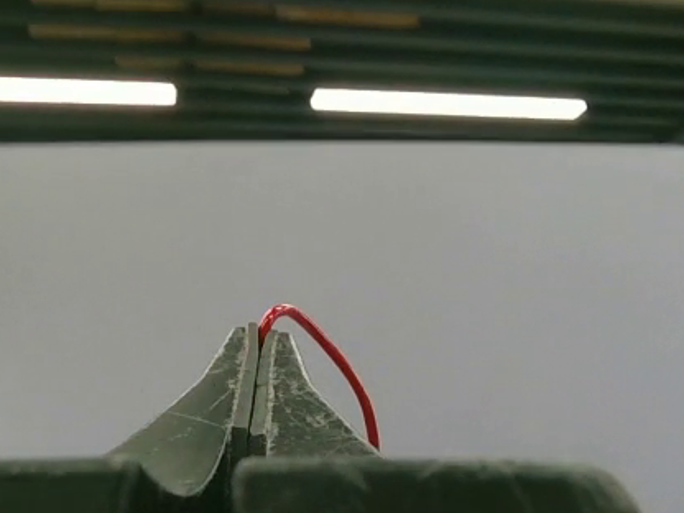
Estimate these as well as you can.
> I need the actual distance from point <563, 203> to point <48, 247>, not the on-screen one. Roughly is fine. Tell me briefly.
Looks like 30 in.
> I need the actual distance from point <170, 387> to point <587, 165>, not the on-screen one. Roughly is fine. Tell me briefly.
Looks like 29 in.
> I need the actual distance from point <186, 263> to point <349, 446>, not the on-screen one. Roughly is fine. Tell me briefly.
Looks like 32 in.
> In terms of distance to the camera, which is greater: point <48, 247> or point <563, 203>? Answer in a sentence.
Point <563, 203> is more distant.
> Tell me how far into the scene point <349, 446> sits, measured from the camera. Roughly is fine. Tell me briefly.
About 3 in.
